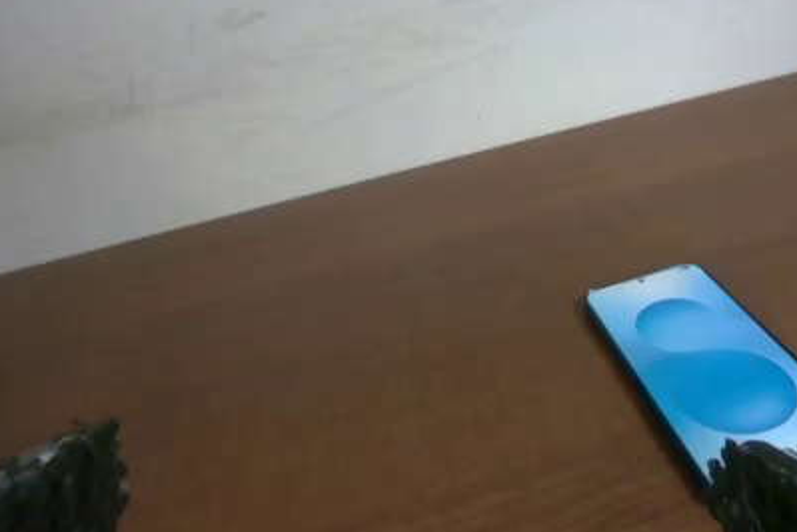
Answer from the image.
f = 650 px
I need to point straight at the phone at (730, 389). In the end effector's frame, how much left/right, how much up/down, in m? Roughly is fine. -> 0.14 meters to the right, then 0.13 meters down.
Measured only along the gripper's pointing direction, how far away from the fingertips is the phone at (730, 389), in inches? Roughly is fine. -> 7 inches.
